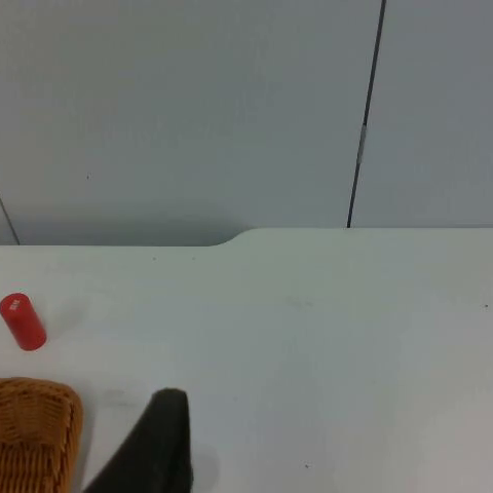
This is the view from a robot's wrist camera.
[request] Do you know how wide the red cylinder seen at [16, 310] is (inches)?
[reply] 1.0 in
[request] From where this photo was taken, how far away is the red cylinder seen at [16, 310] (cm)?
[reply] 57.8 cm
